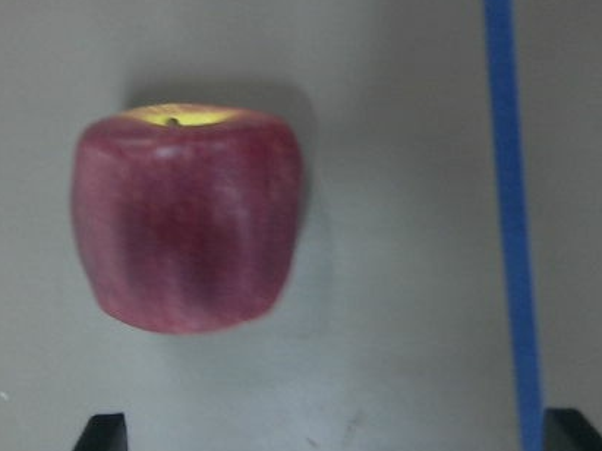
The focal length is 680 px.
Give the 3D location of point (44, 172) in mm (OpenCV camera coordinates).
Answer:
(-103, -21, 268)

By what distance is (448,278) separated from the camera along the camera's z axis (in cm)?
27.0

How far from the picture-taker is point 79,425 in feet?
0.958

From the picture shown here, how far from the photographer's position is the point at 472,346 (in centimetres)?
27.5

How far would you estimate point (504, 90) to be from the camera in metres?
0.251

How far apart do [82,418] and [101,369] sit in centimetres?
2.4

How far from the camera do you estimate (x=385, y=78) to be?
25.4cm

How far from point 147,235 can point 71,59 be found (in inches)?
3.20

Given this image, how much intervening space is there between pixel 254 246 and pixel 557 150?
0.119 m

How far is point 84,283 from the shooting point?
0.912 ft

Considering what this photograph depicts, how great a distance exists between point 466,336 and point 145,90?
0.521 ft

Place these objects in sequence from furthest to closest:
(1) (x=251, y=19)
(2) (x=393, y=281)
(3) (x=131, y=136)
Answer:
(2) (x=393, y=281) → (1) (x=251, y=19) → (3) (x=131, y=136)

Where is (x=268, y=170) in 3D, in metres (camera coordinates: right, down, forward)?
(-0.011, -0.019, 0.237)

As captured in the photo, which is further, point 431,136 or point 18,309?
point 18,309

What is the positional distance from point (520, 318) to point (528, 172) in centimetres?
5.8

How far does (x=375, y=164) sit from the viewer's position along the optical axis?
0.262 metres

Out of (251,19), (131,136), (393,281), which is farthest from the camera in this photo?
(393,281)

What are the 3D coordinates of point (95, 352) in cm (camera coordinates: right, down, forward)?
(-8.6, 5.3, 28.4)

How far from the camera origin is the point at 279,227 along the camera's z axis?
245 millimetres

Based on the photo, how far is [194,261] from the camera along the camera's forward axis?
23.4 centimetres

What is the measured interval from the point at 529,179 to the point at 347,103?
0.074 metres

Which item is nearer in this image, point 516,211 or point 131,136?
point 131,136
